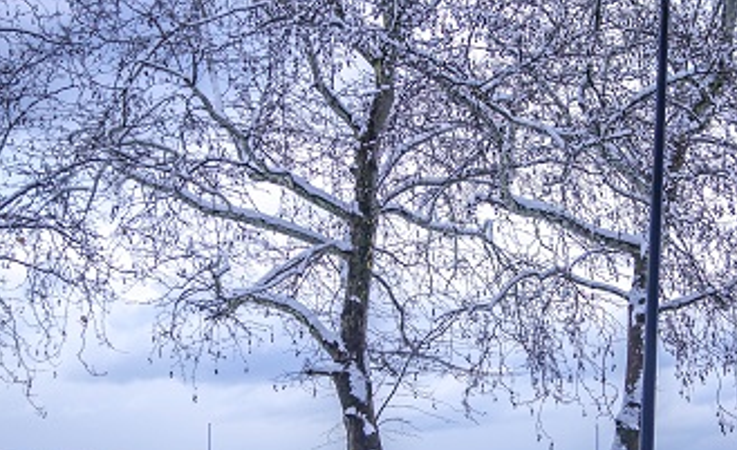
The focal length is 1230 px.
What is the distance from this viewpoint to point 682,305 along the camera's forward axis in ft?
53.9

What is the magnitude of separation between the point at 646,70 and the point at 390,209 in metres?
4.21

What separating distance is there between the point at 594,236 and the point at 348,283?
11.6ft

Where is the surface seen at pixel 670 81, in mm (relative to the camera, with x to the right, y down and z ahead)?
(4185, -1990, 16728)

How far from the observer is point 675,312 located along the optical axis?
17.4 meters

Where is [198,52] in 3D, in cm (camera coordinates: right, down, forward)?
(-222, -227, 1652)

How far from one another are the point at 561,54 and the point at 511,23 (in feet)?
2.58

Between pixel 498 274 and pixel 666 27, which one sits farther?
pixel 498 274

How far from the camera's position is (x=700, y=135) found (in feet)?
56.7

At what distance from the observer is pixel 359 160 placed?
1748cm

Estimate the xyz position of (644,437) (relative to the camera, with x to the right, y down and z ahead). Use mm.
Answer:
(3279, 2535, 14358)

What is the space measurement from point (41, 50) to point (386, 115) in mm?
4671

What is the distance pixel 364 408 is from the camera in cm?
1707

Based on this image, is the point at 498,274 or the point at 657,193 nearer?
the point at 657,193

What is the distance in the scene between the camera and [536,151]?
17.4m

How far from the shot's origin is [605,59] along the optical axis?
56.0 ft

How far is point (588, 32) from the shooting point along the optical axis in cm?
1694

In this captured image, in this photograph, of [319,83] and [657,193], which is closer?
[657,193]

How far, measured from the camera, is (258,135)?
53.9ft

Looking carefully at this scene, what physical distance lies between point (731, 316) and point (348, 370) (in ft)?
17.4

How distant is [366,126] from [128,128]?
3204 millimetres
